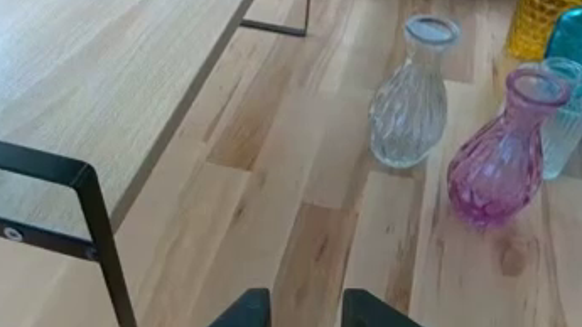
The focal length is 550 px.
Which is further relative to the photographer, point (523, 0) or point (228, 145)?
point (523, 0)

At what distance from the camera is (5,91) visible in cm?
24.8

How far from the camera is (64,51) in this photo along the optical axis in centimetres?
27.4

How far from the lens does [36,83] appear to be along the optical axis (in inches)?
10.01

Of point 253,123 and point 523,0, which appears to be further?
point 523,0

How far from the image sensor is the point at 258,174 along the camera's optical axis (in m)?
0.427

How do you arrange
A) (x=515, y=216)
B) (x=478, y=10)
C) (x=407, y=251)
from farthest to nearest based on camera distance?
(x=478, y=10)
(x=515, y=216)
(x=407, y=251)

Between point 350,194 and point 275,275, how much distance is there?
9.5 cm

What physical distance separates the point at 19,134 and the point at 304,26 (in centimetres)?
40.7

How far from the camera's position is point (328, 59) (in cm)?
55.0

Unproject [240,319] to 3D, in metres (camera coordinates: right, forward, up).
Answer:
(-0.008, 0.086, -0.025)

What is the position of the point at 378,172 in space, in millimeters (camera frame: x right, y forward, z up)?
(69, 439, -8)

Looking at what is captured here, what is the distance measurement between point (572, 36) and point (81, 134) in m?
0.388

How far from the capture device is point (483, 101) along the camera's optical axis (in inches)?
20.30

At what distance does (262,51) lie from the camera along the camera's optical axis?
0.552 meters

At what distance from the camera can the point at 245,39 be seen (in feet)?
1.856

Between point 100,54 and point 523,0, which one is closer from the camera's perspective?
point 100,54

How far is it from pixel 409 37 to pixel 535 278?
189 millimetres

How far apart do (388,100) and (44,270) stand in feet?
0.909

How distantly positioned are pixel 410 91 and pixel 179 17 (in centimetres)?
19.1

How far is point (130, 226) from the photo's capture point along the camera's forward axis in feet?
1.245

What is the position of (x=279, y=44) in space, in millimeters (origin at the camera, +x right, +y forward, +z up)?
(-13, 562, 118)

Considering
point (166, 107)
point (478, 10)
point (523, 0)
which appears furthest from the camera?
point (478, 10)
